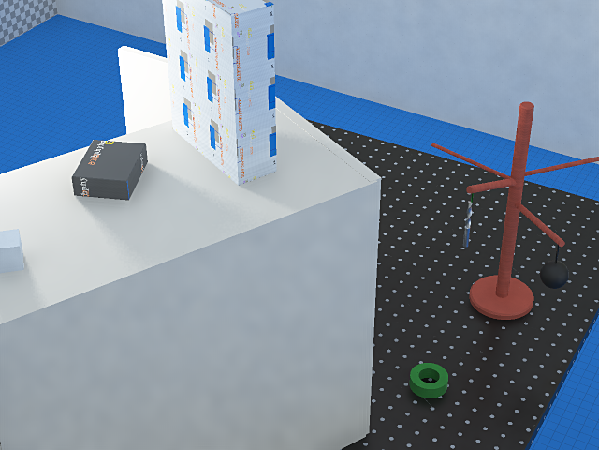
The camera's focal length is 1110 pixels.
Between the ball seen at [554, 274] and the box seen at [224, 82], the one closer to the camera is the box.
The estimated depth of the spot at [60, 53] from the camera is fourteen feet.
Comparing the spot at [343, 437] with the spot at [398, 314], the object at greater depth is the spot at [398, 314].
